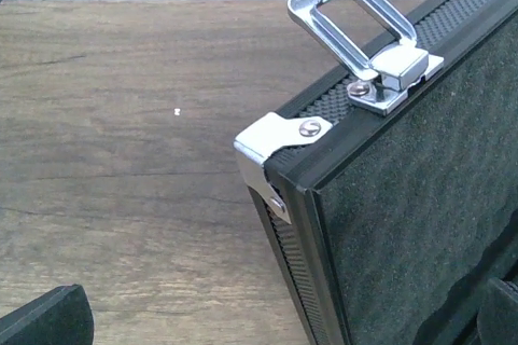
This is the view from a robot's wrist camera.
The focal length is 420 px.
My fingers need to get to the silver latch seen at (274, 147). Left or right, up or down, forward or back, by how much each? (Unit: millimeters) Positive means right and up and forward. -3, 28, 28
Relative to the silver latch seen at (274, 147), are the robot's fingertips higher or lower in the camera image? lower
